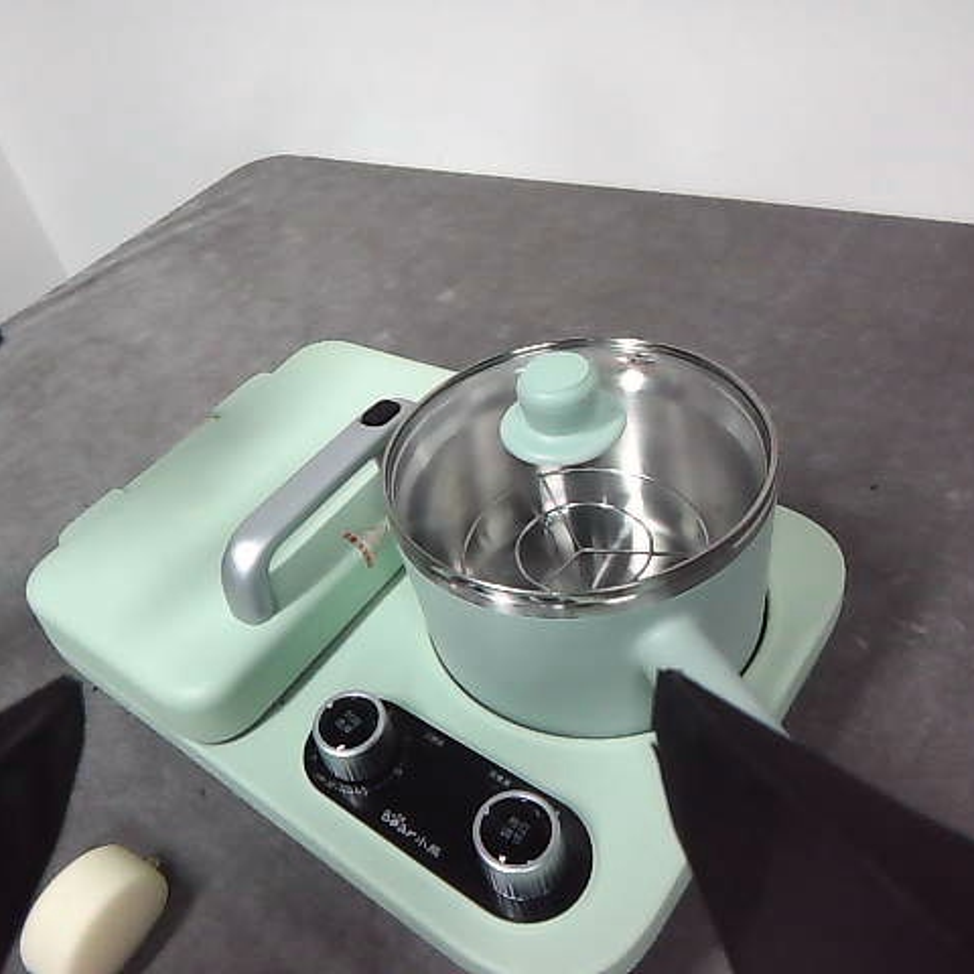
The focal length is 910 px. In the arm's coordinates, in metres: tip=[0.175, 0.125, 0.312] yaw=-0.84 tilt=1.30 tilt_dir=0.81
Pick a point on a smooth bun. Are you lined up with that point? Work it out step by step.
Smooth bun: pixel (92, 916)
Where the gripper would land if lowered straight down: below the picture
Error right in the picture ≈ -0.187 m
Error up in the picture ≈ 0.119 m
Picture right, in the arm's axes = (cos(yaw), sin(yaw)) = (cos(-0.84), sin(-0.84)) = (0.667, -0.745)
Picture up, in the arm's axes = (-sin(yaw), cos(yaw)) = (0.745, 0.667)
Move = error right × picture right + error up × picture up = -0.187 × (0.667, -0.745) + 0.119 × (0.745, 0.667) = (-0.036, 0.219) m
New position = tip + move = (0.175, 0.125) + (-0.036, 0.219) = (0.139, 0.344) m
Length of the move = √((-0.036)² + 0.219²) = 0.222 m
Lined up (within 0.02 m)? 0.222 ≥ 0.02, so no
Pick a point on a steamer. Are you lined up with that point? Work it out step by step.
Steamer: pixel (595, 550)
Where the gripper would land if lowered straight down: below the picture
Error right in the picture ≈ 0.051 m
Error up in the picture ≈ 0.207 m
Picture right, in the arm's axes = (cos(yaw), sin(yaw)) = (cos(-0.84), sin(-0.84)) = (0.667, -0.745)
Picture up, in the arm's axes = (-sin(yaw), cos(yaw)) = (0.745, 0.667)
Move = error right × picture right + error up × picture up = 0.051 × (0.667, -0.745) + 0.207 × (0.745, 0.667) = (0.188, 0.100) m
New position = tip + move = (0.175, 0.125) + (0.188, 0.100) = (0.363, 0.225) m
Length of the move = √(0.188² + 0.100²) = 0.213 m
Lined up (within 0.02 m)? 0.213 ≥ 0.02, so no
